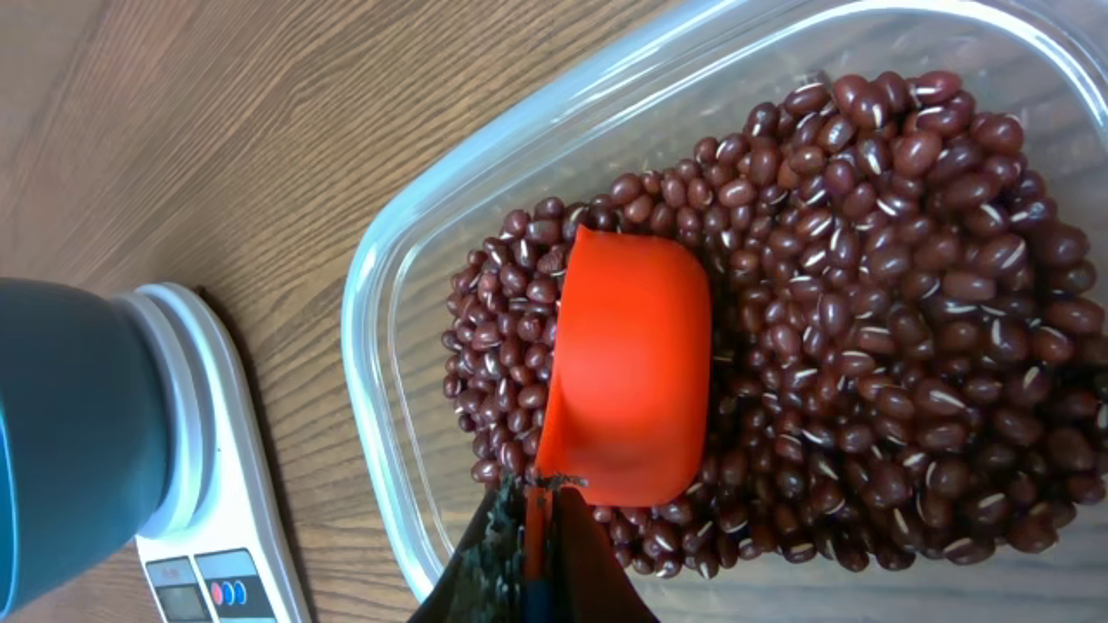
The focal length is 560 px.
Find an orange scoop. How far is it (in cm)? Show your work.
Position in the image: (625, 424)
Opposite edges: (612, 503), (653, 238)
Size in pixels = √((653 - 612)² + (503 - 238)²) = 268 px
True size ≈ 5.8 cm
Distance = focal length · true size / size in pixels = 560 · 5.8 / 268 = 12.1 cm
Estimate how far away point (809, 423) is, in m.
0.115
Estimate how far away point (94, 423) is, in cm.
24.7
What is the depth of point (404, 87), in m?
0.229
